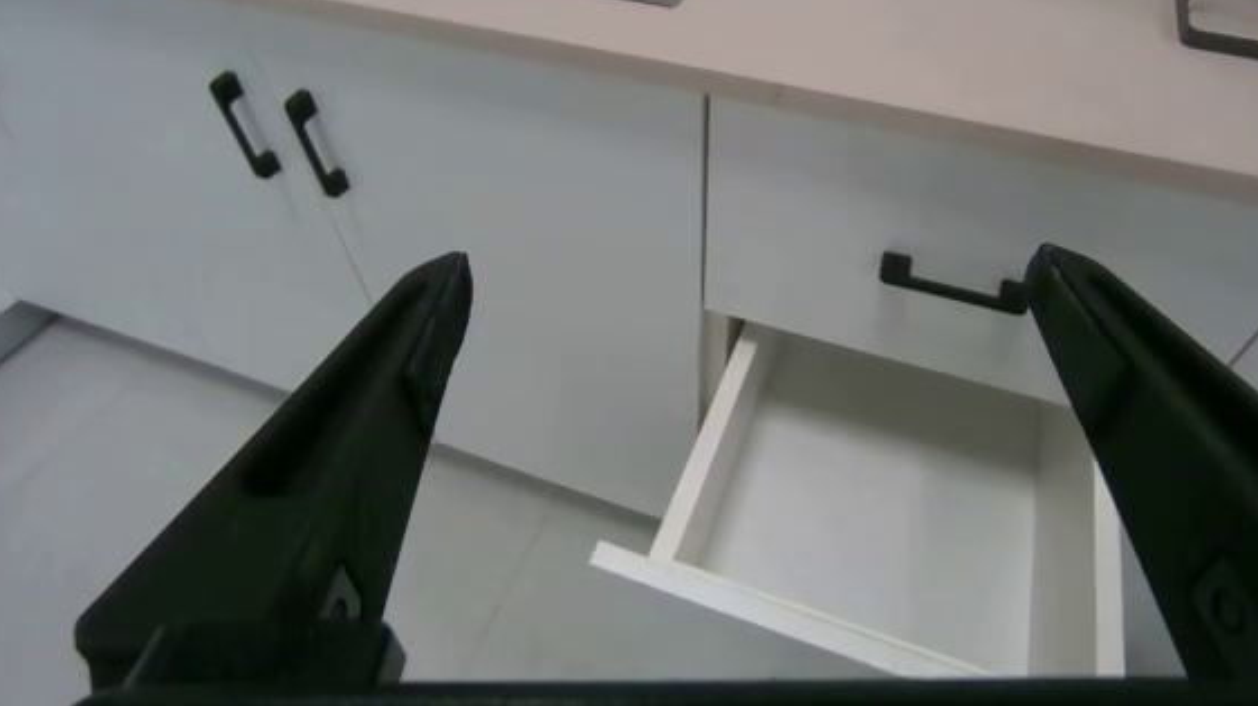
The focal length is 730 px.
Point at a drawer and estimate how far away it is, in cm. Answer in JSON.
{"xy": [891, 525], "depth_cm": 68.7}
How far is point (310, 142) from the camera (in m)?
0.610
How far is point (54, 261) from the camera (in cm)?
98.6
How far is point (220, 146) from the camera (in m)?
0.687
